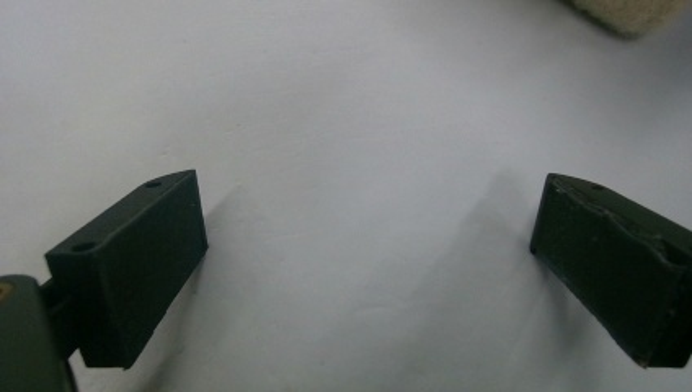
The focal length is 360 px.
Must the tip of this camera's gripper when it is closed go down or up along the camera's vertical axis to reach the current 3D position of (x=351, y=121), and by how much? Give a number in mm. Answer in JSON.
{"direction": "up", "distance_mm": 26}

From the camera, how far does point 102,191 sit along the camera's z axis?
10.4 cm

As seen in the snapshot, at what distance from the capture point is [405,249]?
99mm

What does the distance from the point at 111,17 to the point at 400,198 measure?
0.128 m

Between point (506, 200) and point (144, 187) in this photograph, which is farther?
point (506, 200)

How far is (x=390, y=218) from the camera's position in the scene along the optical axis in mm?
103

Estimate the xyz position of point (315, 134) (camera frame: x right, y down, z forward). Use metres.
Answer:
(-0.010, -0.020, 0.114)

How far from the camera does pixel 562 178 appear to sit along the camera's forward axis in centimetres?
7.9

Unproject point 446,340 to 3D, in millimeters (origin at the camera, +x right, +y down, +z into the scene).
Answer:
(25, 36, 89)

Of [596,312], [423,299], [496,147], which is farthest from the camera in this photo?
[496,147]

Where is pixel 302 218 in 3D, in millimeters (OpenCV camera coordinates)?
(-12, 6, 102)

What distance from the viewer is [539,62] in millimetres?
129

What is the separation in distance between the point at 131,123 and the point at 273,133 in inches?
1.82

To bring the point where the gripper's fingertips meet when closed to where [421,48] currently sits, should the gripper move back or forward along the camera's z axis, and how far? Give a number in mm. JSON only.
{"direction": "forward", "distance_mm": 19}

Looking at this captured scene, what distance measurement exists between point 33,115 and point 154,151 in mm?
44

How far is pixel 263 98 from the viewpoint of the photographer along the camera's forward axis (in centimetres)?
11.9

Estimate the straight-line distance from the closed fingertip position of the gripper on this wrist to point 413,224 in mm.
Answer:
15

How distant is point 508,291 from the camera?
0.095m

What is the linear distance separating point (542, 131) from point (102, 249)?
0.124 metres

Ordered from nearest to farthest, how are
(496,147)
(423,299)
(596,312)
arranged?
(596,312)
(423,299)
(496,147)

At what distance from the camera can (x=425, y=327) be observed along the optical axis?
91 mm

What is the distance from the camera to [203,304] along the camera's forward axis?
0.091 m

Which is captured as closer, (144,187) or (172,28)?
(144,187)

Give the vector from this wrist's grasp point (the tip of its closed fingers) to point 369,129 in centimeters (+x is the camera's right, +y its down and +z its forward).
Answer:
(-0.2, -2.3, 0.4)

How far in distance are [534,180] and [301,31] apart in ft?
0.318

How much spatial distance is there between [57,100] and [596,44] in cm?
19.4

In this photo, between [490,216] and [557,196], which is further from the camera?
[490,216]
